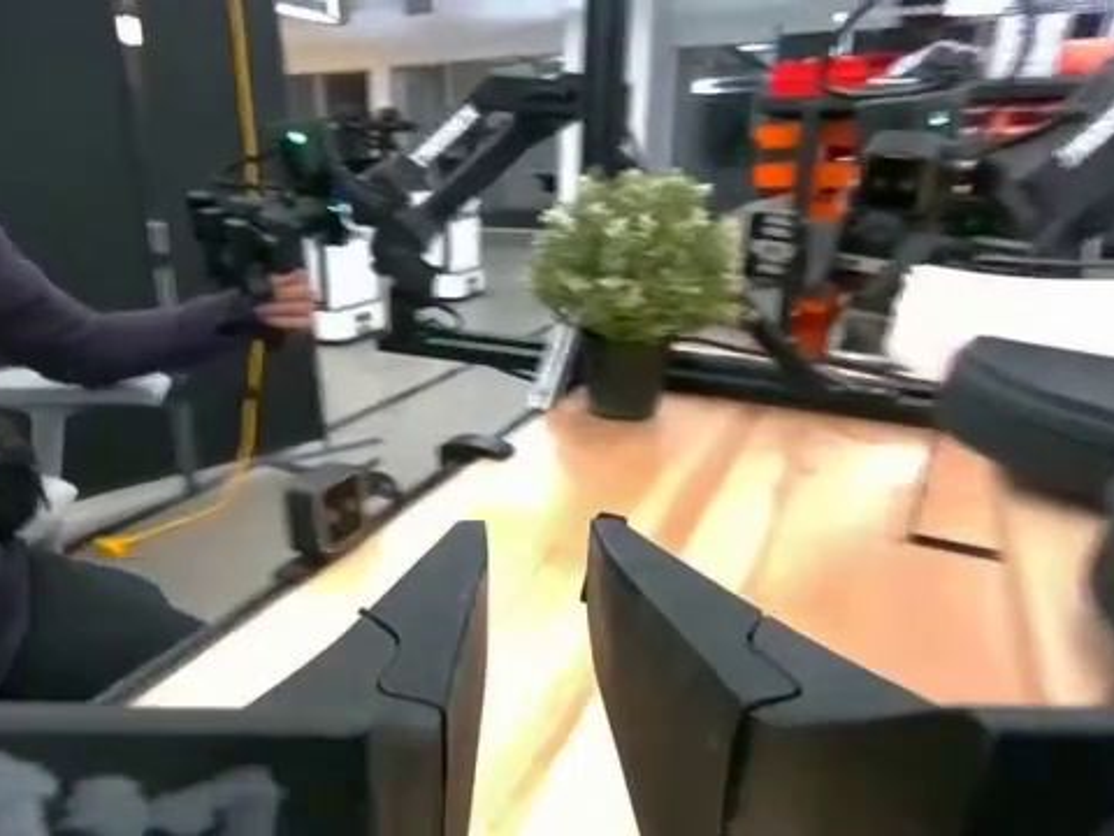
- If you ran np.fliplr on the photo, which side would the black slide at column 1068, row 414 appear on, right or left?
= left
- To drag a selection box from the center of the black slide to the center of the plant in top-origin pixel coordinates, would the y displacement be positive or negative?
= negative
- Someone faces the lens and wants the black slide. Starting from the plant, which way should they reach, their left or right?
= left
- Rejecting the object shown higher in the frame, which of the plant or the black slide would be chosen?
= the black slide
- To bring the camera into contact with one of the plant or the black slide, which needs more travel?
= the plant
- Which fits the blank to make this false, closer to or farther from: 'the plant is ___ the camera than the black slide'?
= closer to
